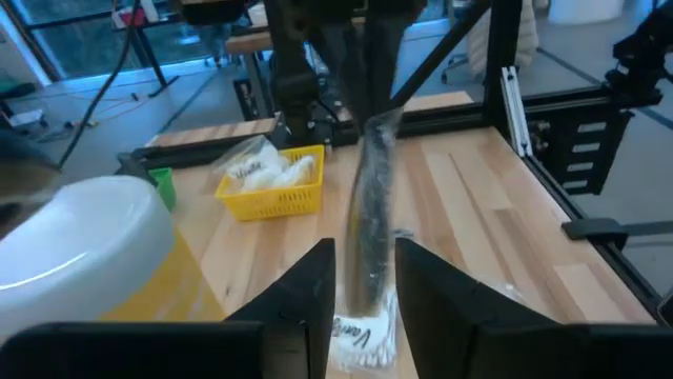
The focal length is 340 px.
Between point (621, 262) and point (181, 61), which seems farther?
point (181, 61)

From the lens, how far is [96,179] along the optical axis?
218mm

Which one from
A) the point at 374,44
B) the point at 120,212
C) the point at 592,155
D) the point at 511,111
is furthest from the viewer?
the point at 592,155

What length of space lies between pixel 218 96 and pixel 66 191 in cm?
375.5

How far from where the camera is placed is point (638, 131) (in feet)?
6.668

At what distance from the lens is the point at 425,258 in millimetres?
88

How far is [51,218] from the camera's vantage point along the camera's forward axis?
0.614 ft

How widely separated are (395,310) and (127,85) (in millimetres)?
5322

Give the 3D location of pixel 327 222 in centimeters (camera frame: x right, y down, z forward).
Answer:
(-1.6, 4.2, 48.0)

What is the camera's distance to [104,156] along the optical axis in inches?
113.19

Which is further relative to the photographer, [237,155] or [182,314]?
[237,155]

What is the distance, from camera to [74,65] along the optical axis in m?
4.362

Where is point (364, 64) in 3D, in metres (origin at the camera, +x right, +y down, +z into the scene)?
(0.013, -0.063, 0.167)

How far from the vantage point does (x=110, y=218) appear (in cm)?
18.0

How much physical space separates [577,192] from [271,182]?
24.22 inches

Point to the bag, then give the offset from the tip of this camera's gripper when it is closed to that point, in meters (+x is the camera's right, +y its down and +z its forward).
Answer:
(370, 211), offset (0.003, -0.012, 0.026)

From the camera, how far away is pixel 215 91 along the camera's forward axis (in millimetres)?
3803

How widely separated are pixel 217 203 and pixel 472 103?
0.516m
